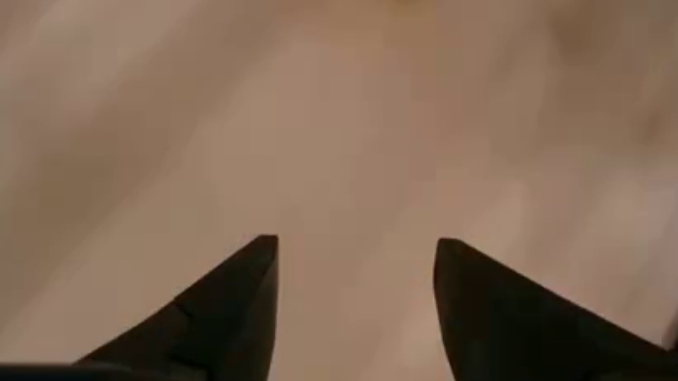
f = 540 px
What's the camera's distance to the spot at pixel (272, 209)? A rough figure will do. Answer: Approximately 12 inches
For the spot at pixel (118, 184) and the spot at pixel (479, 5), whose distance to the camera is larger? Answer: The spot at pixel (479, 5)
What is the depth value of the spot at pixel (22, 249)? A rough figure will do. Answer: Approximately 10 inches
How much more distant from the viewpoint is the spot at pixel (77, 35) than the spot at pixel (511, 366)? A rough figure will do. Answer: Approximately 7 inches
